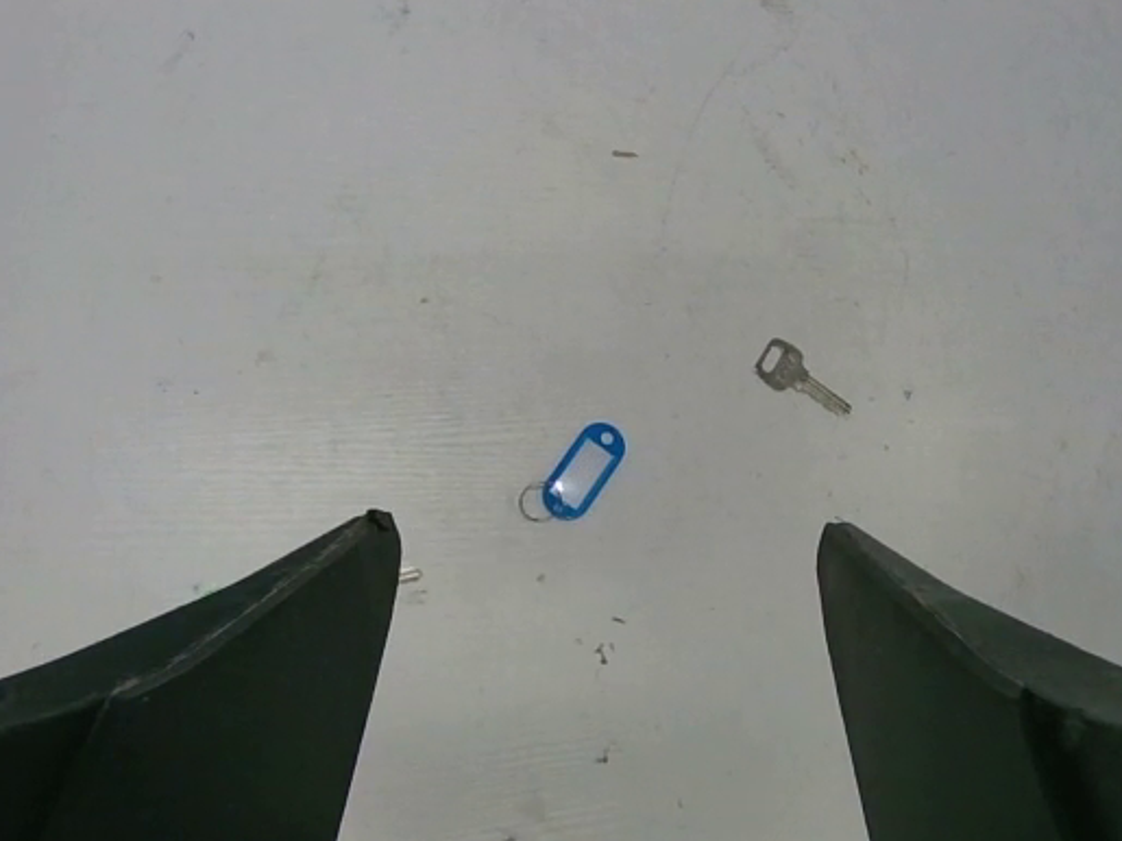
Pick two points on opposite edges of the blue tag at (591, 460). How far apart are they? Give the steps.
True size ~ 5.0 cm
Endpoints: (552, 515), (615, 427)
Apparent size = sqrt((615 - 552)**2 + (515 - 427)**2) = 108 px
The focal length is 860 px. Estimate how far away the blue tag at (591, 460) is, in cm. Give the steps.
Distance = focal length * true size / apparent size = 860 * 5.0 / 108 = 39.8 cm
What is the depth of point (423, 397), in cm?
37.5
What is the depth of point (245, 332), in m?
0.36
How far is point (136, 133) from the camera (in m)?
0.37
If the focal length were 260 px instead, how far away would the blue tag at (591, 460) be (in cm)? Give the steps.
Distance = focal length * true size / apparent size = 260 * 5.0 / 108 = 12.0 cm
